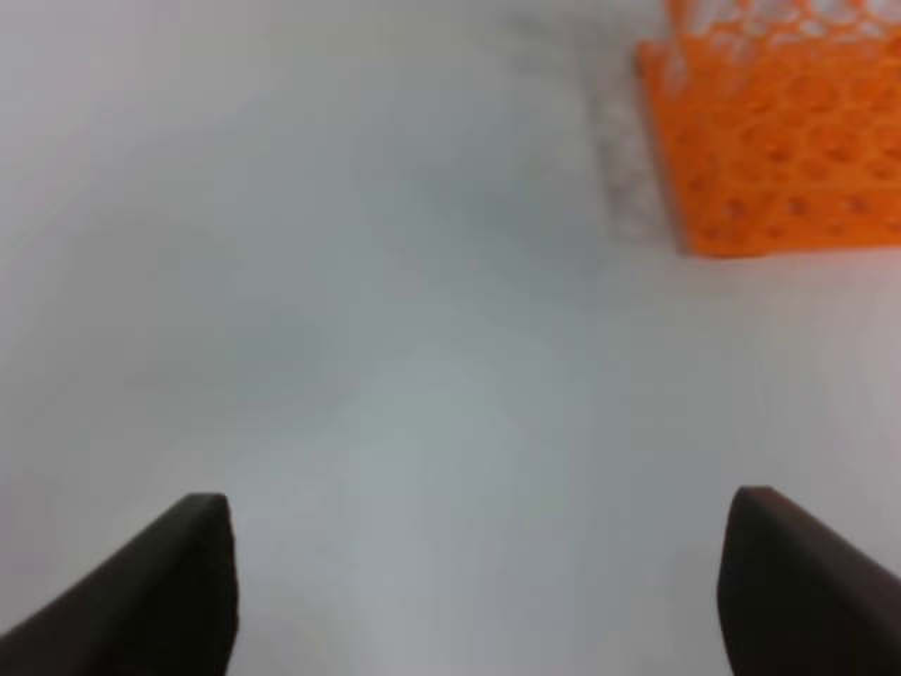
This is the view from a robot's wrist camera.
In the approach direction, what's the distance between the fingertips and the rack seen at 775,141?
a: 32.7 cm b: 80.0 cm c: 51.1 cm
a
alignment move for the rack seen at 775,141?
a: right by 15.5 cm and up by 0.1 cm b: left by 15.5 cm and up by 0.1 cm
a
